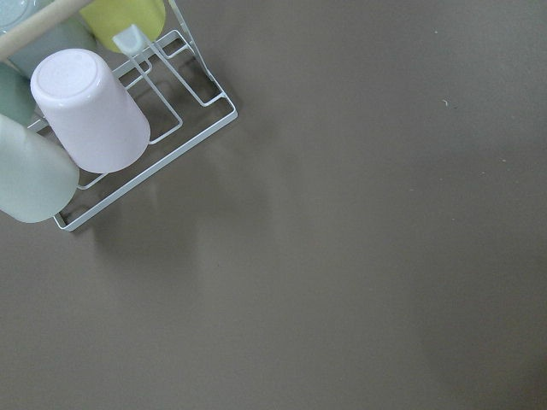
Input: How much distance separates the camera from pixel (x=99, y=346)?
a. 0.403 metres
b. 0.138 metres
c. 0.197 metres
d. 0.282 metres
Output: a. 0.403 metres
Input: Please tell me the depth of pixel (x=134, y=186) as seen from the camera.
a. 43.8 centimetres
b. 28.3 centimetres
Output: a. 43.8 centimetres
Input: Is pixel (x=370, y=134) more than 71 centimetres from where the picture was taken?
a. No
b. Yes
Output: a. No
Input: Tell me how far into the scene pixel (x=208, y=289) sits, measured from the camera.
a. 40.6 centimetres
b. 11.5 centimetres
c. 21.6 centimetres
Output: a. 40.6 centimetres
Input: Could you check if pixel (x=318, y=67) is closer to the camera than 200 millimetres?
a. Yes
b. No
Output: b. No
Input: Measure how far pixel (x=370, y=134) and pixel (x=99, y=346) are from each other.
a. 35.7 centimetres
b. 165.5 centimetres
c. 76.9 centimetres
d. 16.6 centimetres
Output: a. 35.7 centimetres
